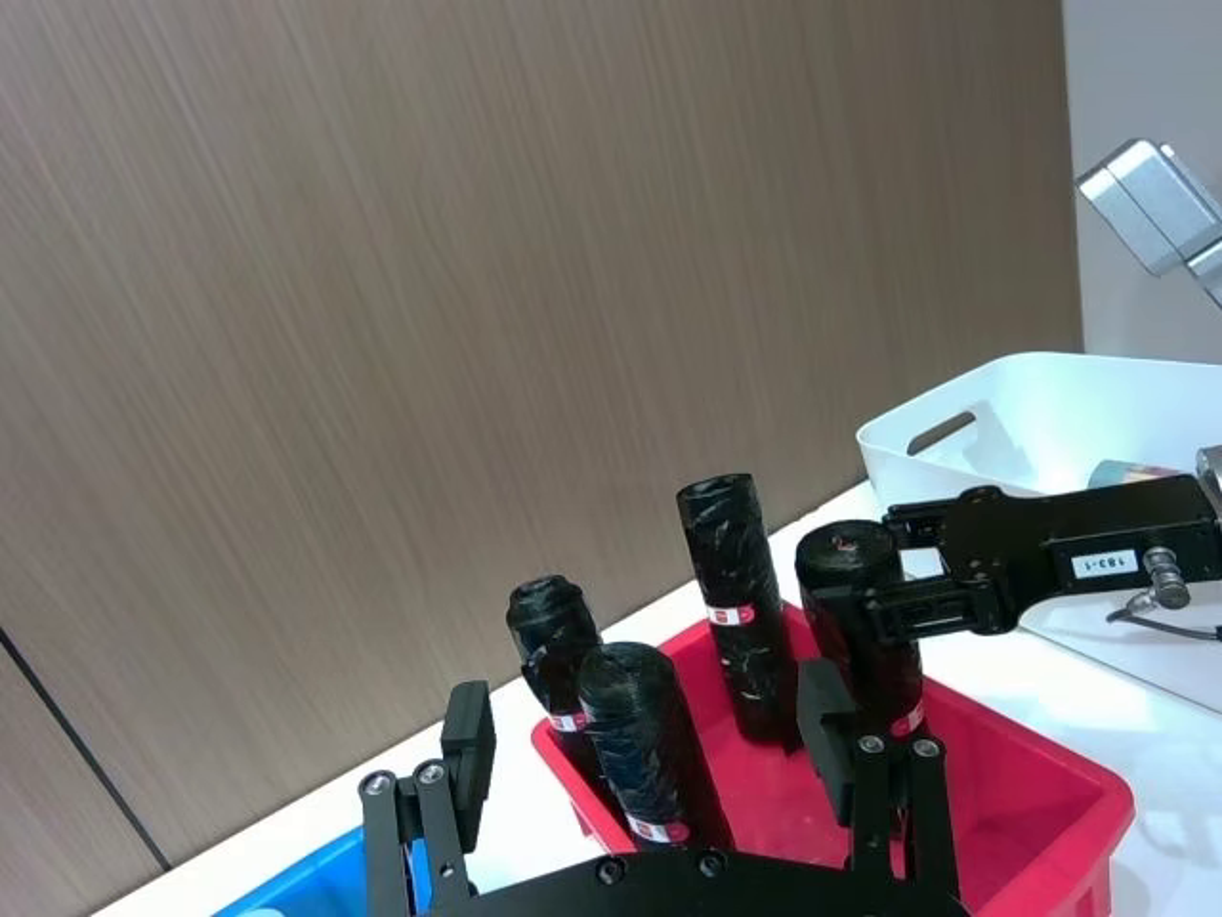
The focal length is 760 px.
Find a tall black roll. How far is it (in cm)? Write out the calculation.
Pixel: (718, 507)
Endpoints: (712, 477), (773, 739)
Size in the image = √((773 − 712)² + (739 − 477)²) = 269 px
Physical size ≈ 16.2 cm
Distance = focal length × physical size ÷ size in the image = 760 × 16.2 ÷ 269 = 45.8 cm
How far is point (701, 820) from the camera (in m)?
0.313
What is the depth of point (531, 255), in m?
0.556
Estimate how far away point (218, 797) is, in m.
0.524
